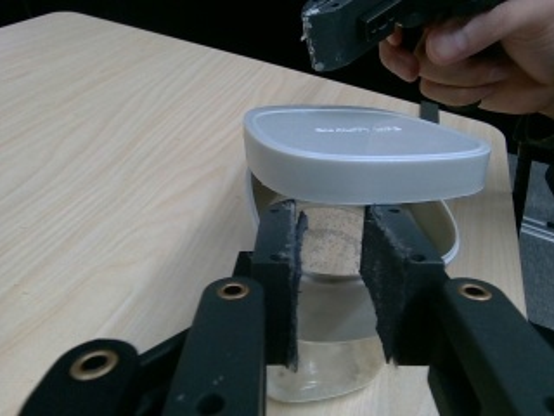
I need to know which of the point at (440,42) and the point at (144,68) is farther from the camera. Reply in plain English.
Of the point at (440,42) and the point at (144,68), the one sitting further away is the point at (144,68).
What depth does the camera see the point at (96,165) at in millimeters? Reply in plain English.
The point at (96,165) has a depth from the camera of 301 mm.
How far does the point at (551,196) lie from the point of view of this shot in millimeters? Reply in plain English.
As far as I can tell, the point at (551,196) is 1401 mm from the camera.
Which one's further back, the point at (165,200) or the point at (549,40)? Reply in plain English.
Between the point at (165,200) and the point at (549,40), the one lying at greater depth is the point at (165,200).
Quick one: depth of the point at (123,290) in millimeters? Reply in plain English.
The point at (123,290) sits 222 mm from the camera.
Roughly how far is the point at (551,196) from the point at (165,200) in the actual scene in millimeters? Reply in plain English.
The direct distance between the point at (551,196) and the point at (165,200) works out to 1610 mm.
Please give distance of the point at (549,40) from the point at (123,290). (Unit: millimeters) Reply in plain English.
From the point at (549,40) to the point at (123,290) it is 264 mm.
